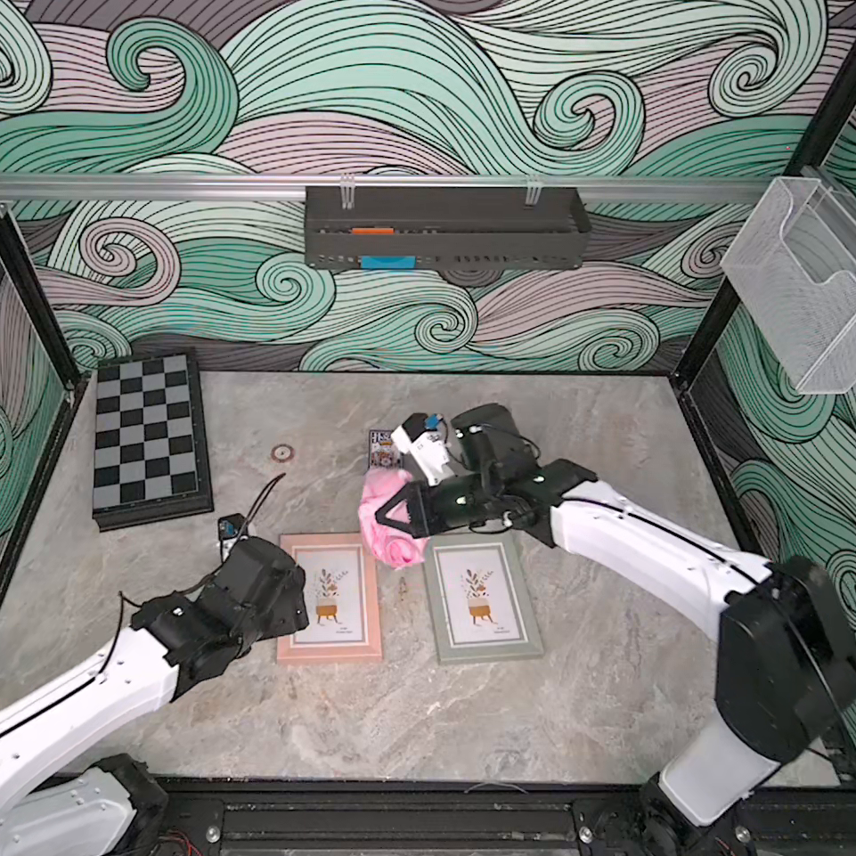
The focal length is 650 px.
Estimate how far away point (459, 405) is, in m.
1.20
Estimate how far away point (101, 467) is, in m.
1.06
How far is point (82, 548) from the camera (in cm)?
100.2
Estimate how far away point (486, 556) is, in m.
0.97
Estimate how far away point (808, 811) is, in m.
0.77
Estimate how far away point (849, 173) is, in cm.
87.5
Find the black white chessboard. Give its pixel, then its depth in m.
(150, 454), 1.070 m
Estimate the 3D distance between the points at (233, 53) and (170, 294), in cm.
42.4
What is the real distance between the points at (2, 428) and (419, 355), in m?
0.74
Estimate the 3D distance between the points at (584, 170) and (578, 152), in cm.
3.2
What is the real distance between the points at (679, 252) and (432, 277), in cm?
41.1
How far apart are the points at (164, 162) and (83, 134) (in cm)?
11.5
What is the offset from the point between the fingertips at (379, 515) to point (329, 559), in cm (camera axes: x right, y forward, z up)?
-6.9, 13.8, -8.6
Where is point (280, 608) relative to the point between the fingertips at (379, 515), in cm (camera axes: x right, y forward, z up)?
-11.8, -10.0, -9.4
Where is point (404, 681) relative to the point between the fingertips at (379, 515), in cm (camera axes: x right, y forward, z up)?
3.6, 2.4, -22.6
